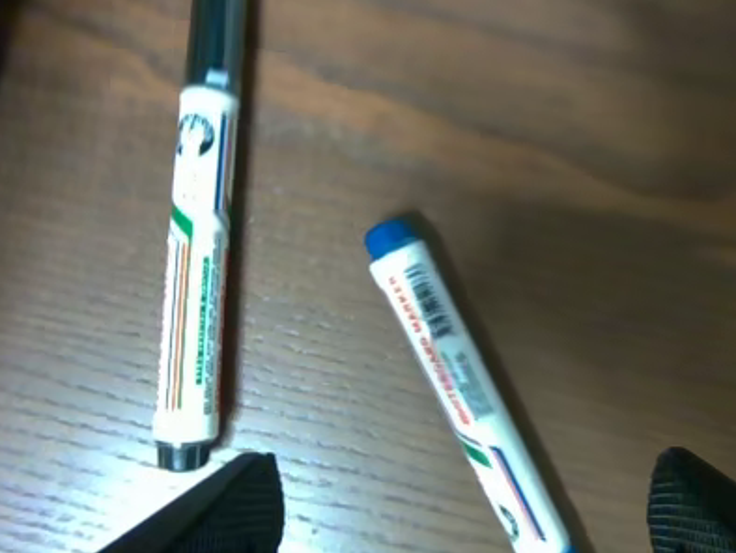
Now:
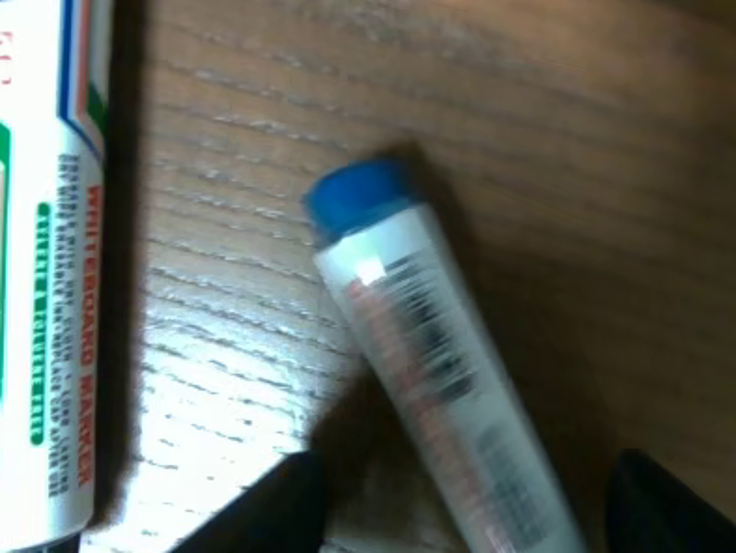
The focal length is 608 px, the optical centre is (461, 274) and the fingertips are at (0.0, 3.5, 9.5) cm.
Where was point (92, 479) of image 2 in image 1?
[219, 412]
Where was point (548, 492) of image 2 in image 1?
[490, 391]
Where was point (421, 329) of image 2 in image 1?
[425, 300]
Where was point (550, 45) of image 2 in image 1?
[459, 167]
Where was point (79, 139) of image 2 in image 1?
[222, 224]
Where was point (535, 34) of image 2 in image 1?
[451, 162]
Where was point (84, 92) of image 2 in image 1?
[225, 201]
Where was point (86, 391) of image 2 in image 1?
[219, 359]
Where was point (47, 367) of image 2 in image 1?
[205, 342]
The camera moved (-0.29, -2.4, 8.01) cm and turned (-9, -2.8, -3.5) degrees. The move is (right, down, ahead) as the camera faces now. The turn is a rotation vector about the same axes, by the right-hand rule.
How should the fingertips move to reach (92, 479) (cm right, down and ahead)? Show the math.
Same point in image 1: (219, 412)
Lens distortion: small
With the camera's turn undone = (219, 412) rotated by (9, 2.8, 3.5) degrees = (253, 299)
Disparity in y = 299 - 479 = -180 px
Pixels from centre = 299 - 274 = 25 px
Depth = (focal length * move down - pixels from centre * move ahead) / disparity = (608 * (-2.4) - 25 * 8.01) / (-180) = (-1459.2 - 200.25) / (-180) = -1659.45 / (-180) = 9.2 cm
Right of the camera = (x - centre x) * depth / focal length = (92 - 461) * 9.2 / 608 = -5.6 cm
Down from the camera = (y - centre y) * depth / focal length = (479 - 274) * 9.2 / 608 = 3.1 cm
Offset = (right, down, depth) - fingertips = (-5.6, 3.1, 9.2) - (0.0, 3.5, 9.5) = (-5.6, -0.4, -0.3) cm
Would closing now pinch that exact spot? no
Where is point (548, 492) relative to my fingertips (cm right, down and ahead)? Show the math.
Same point in image 1: (490, 391)
Lens distortion: small
With the camera's turn undone = (490, 391) rotated by (9, 2.8, 3.5) degrees = (515, 297)
Disparity in y = 297 - 492 = -195 px
Pixels from centre = 297 - 274 = 23 px
Depth = (focal length * move down - pixels from centre * move ahead) / disparity = (608 * (-2.4) - 23 * 8.01) / (-195) = (-1459.2 - 184.23) / (-195) = -1643.43 / (-195) = 8.4 cm
Right of the camera = (x - centre x) * depth / focal length = (548 - 461) * 8.4 / 608 = 1.2 cm
Down from the camera = (y - centre y) * depth / focal length = (492 - 274) * 8.4 / 608 = 3.0 cm
Offset = (right, down, depth) - fingertips = (1.2, 3.0, 8.4) - (0.0, 3.5, 9.5) = (1.2, -0.5, -1.1) cm
Would closing now pinch that exact spot? yes
